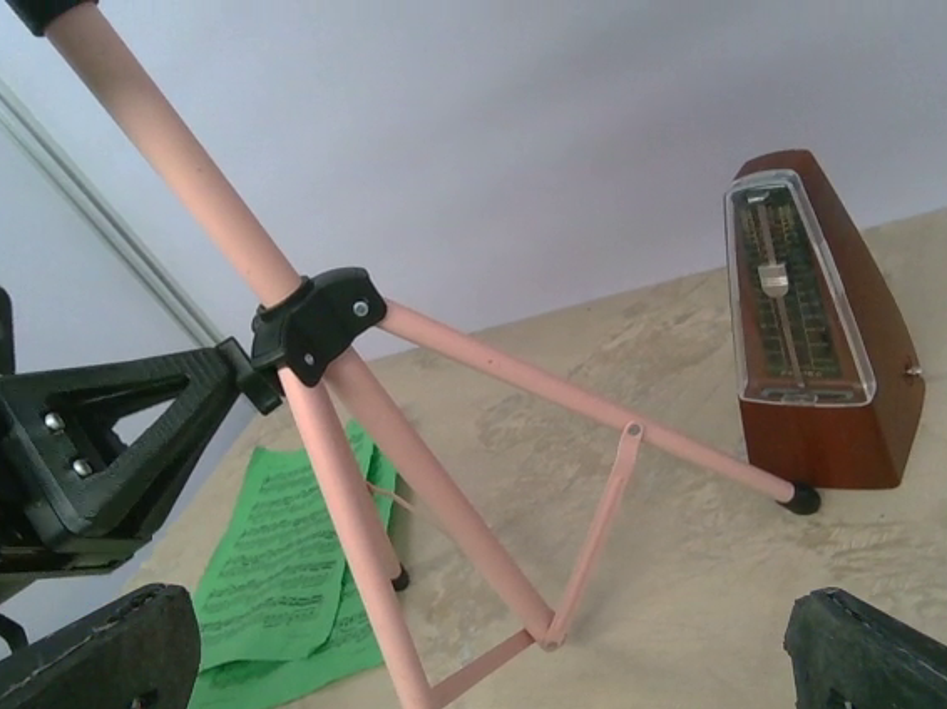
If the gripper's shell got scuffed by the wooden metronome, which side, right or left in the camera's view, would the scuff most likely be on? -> right
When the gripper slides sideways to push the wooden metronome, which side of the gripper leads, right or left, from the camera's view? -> right
